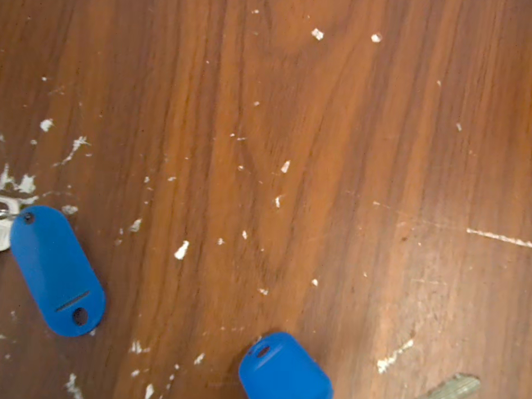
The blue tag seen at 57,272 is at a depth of 13.9 centimetres.
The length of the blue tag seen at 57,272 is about 5.0 centimetres.
